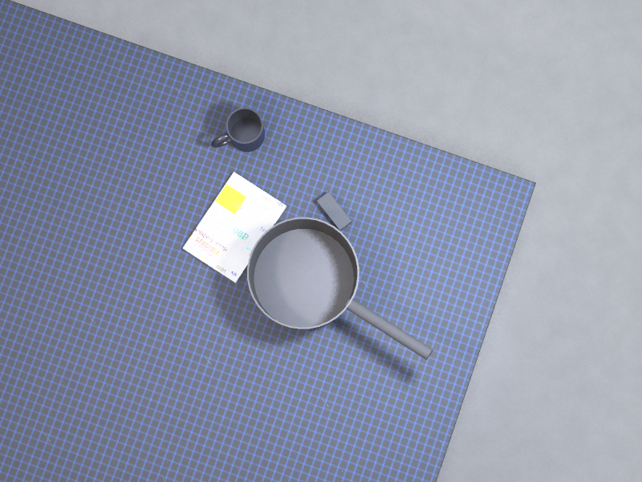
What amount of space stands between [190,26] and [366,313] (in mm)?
1245

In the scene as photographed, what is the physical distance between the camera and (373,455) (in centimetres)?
201.3

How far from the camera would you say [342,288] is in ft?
6.715

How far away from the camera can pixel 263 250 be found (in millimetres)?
2055

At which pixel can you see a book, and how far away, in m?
(233, 226), 2.055 m

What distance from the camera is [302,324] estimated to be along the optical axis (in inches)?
80.26

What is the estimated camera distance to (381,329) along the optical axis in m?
1.918

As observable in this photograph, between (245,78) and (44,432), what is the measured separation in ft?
3.885

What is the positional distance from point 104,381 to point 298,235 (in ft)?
1.479

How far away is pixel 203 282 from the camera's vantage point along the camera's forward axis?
2.052 metres

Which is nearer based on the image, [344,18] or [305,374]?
[305,374]

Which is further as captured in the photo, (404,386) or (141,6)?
(141,6)

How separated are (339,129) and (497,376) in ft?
3.156

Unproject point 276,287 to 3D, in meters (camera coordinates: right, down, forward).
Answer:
(-0.084, 0.087, 2.047)

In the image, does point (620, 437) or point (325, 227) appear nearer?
point (325, 227)

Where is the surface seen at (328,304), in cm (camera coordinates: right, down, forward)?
(1.4, 12.0, 204.3)

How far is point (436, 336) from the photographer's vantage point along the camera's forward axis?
6.695ft

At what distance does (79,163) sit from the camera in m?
2.079

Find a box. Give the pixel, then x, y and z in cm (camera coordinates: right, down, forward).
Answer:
(334, 211), at (2.5, -5.5, 204.6)
